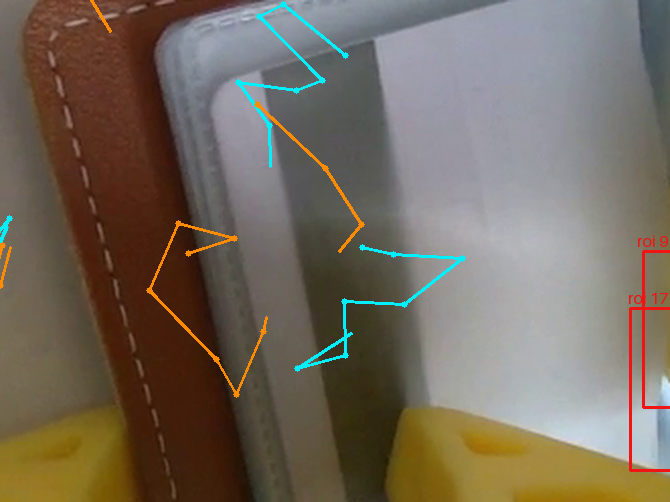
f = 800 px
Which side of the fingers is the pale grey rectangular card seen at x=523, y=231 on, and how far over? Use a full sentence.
The lateral move that lines the hand up with the pale grey rectangular card seen at x=523, y=231 is 3.1 centimetres to the right.
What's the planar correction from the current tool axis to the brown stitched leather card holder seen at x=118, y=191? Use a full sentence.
Aligning the claw with the brown stitched leather card holder seen at x=118, y=191 in the gripper frame takes 1.6 centimetres to the left and 3.4 centimetres up.
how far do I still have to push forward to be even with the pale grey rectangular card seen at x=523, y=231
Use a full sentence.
In the gripper's forward direction, the gap from the tips to the pale grey rectangular card seen at x=523, y=231 measures 1.5 centimetres.
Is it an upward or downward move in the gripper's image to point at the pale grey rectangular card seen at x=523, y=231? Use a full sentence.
To point straight at the pale grey rectangular card seen at x=523, y=231, the robot's hand shifts in its camera picture up.
